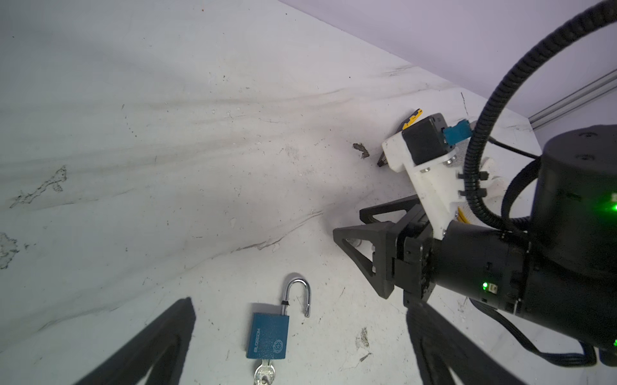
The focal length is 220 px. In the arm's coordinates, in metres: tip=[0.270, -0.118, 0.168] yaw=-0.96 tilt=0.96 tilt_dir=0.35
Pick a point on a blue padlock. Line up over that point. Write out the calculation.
Blue padlock: pixel (267, 334)
Where the gripper would land: (249, 308)
Error right in the picture ≈ 0.017 m
Error up in the picture ≈ -0.021 m
Picture right, in the arm's axes = (cos(yaw), sin(yaw)) = (cos(-0.96), sin(-0.96)) = (0.574, -0.819)
Picture up, in the arm's axes = (-sin(yaw), cos(yaw)) = (0.819, 0.574)
Move = error right × picture right + error up × picture up = 0.017 × (0.574, -0.819) + (-0.021) × (0.819, 0.574) = (-0.007, -0.026) m
Goal = tip + move = (0.270, -0.118) + (-0.007, -0.026) = (0.263, -0.144) m
Distance to move = √((-0.007)² + (-0.026)²) = 0.027 m
Already lined up (within 0.02 m)? 0.027 ≥ 0.02, so no
